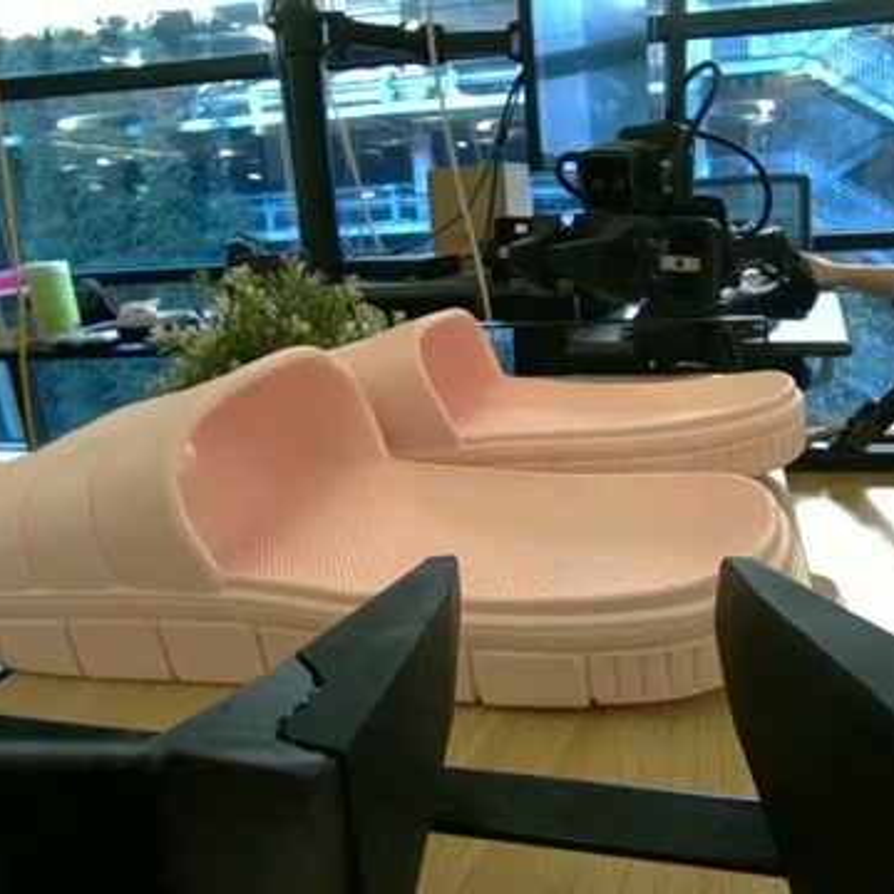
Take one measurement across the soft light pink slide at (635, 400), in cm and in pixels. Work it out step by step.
True span ≈ 14.8 cm
Edges: (361, 380), (802, 413)
Span in the image = √((802 − 361)² + (413 − 380)²) = 442 px
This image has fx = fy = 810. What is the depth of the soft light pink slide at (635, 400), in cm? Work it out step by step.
Depth = focal length × true span ÷ span in the image = 810 × 14.8 ÷ 442 = 27.1 cm
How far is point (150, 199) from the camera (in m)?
3.173
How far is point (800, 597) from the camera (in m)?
0.091
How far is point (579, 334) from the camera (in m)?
1.073
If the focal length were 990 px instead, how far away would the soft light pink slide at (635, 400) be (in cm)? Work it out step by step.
Depth = focal length × true span ÷ span in the image = 990 × 14.8 ÷ 442 = 33.1 cm
